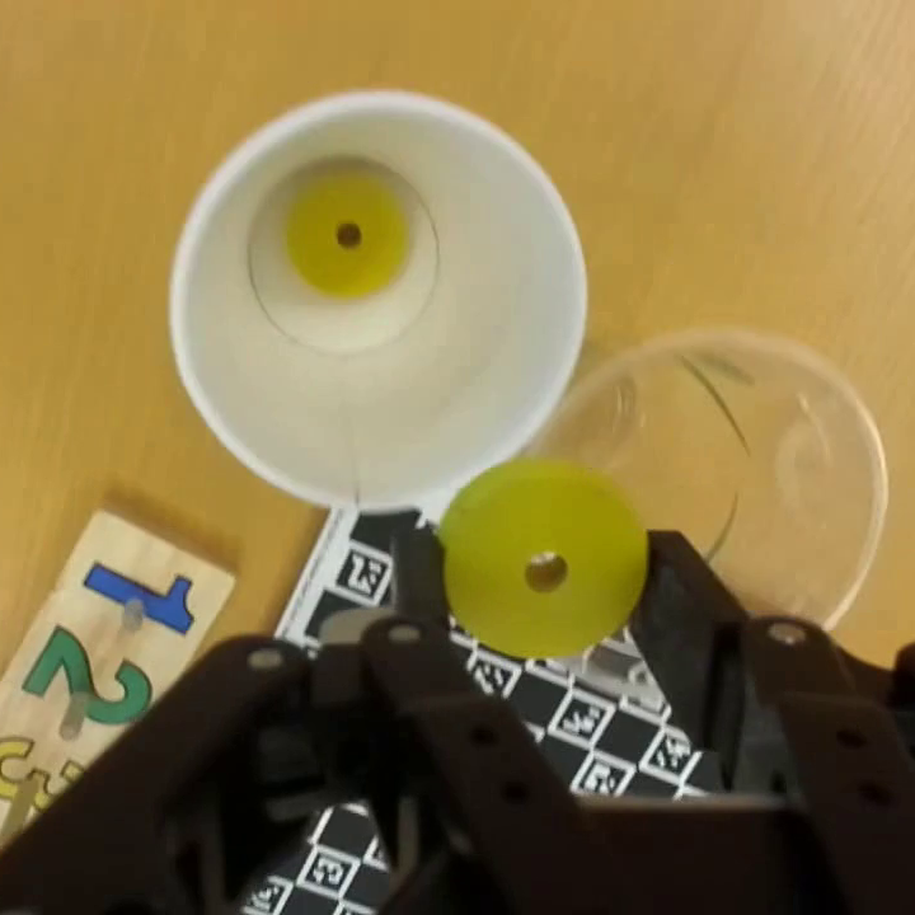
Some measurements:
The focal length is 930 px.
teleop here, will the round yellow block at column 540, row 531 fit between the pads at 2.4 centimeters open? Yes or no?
No.
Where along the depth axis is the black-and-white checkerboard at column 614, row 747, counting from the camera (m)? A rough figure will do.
0.35 meters, roughly.
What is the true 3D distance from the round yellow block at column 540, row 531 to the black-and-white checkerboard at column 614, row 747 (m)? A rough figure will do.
About 0.23 meters, straight-line.
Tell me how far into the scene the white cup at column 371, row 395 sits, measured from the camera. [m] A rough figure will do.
It's roughly 0.27 meters from the lens.
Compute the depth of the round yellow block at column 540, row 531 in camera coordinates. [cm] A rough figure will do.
It's 16 centimeters away.
